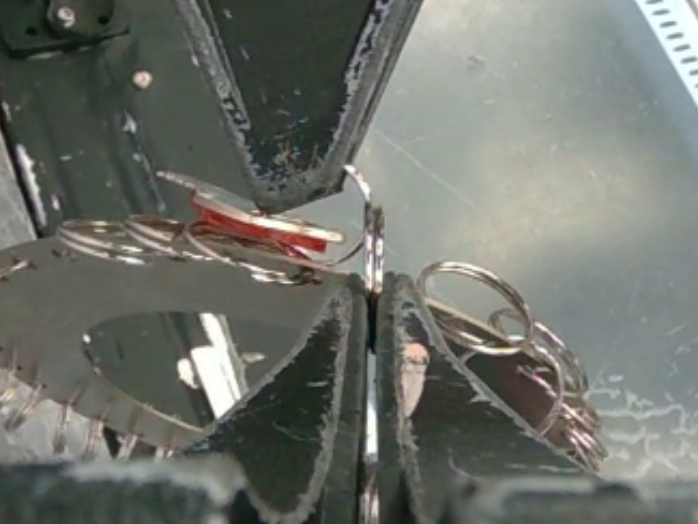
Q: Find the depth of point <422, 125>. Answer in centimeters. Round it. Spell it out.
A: Fifty-eight centimetres
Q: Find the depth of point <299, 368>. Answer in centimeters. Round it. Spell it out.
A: Eleven centimetres
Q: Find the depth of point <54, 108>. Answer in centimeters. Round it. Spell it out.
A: Fifty centimetres
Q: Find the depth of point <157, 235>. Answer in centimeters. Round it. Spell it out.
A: Fifteen centimetres
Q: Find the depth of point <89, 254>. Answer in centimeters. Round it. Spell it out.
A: Sixteen centimetres
